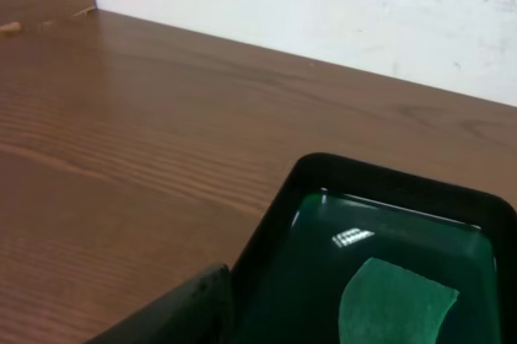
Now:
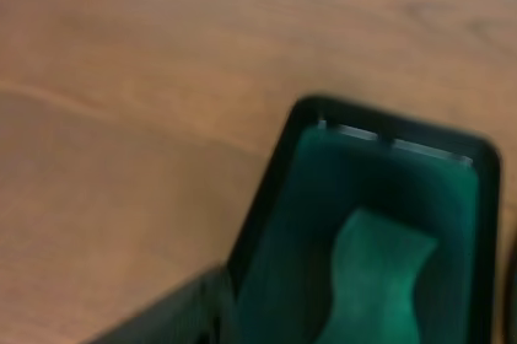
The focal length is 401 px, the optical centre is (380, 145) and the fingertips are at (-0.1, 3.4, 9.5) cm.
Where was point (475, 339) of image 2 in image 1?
out of view
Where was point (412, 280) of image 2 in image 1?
[435, 334]
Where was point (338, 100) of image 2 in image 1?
[340, 157]
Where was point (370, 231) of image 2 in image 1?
[384, 276]
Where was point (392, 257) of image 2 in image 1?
[411, 306]
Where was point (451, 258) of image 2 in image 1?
[473, 325]
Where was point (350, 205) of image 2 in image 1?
[358, 261]
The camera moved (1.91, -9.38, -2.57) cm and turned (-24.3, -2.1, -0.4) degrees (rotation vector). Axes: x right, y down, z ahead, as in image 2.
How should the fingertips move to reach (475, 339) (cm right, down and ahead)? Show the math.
Match in image 1: out of view, so can't triangulate
Estimated depth ≈ 29.1 cm
Right of the camera ≈ 7.0 cm
Down from the camera ≈ 14.2 cm
From the fingertips = (right, down, depth) − fingertips = (7.0, 14.2, 29.1) − (-0.1, 3.4, 9.5) = (7.1, 10.8, 19.6) cm
Would the fingertips close on that exact spot? no
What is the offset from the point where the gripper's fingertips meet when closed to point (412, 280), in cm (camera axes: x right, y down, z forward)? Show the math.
Match in image 1: (435, 334)
Lens distortion: small
Corrected for the turn = (435, 334) rotated by (24.3, 2.1, 0.4) degrees = (444, 152)
Shift in y = 152 − 280 = -128 px
Pixels from centre = 152 − 145 = 7 px
Depth = (focal length × move down − pixels from centre × move ahead) / shift = (401 × (-9.38) − 7 × (-2.57)) / (-128) = (-3761.38 − (-17.99)) / (-128) = -3743.39 / (-128) = 29.2 cm
Right of the camera = (x − centre x) × depth / focal length = (412 − 380) × 29.2 / 401 = 2.3 cm
Down from the camera = (y − centre y) × depth / focal length = (280 − 145) × 29.2 / 401 = 9.8 cm
From the fingertips = (right, down, depth) − fingertips = (2.3, 9.8, 29.2) − (-0.1, 3.4, 9.5) = (2.4, 6.4, 19.7) cm
Would the fingertips close on that exact spot? no
